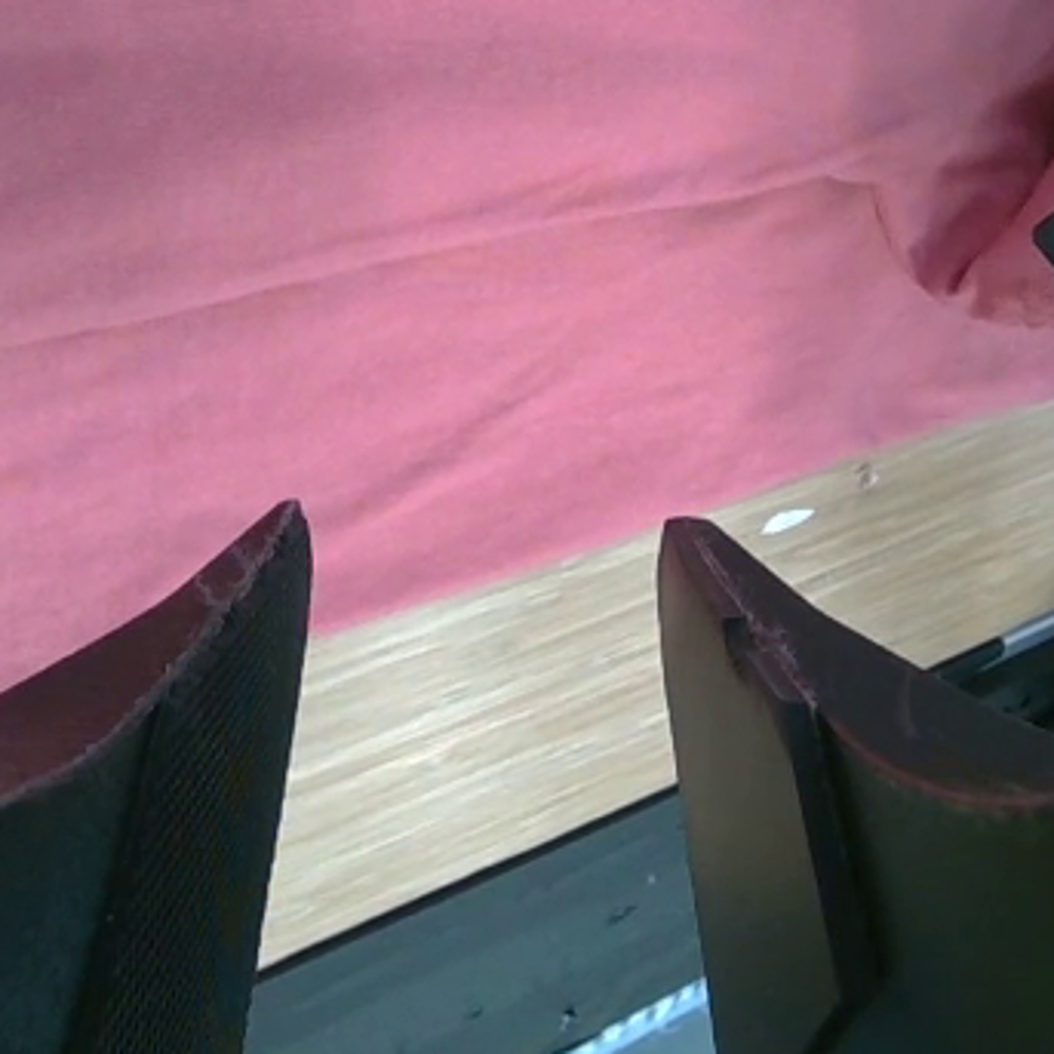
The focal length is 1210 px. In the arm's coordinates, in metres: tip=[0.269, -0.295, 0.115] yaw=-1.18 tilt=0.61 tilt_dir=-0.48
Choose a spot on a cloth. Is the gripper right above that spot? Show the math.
Cloth: pixel (487, 99)
Going straight down, the gripper lands at: (243, 256)
Error right in the image ≈ 0.051 m
Error up in the image ≈ 0.023 m
Image right, in the arm's axes = (cos(yaw), sin(yaw)) = (cos(-1.18), sin(-1.18)) = (0.381, -0.925)
Image up, in the arm's axes = (-sin(yaw), cos(yaw)) = (0.925, 0.381)
Move = error right × image right + error up × image up = 0.051 × (0.381, -0.925) + 0.023 × (0.925, 0.381) = (0.041, -0.038) m
Target = tip + move = (0.269, -0.295) + (0.041, -0.038) = (0.310, -0.333) m
Distance to move = √(0.041² + (-0.038)²) = 0.056 m
Lined up (within 0.02 m)? 0.056 ≥ 0.02, so no
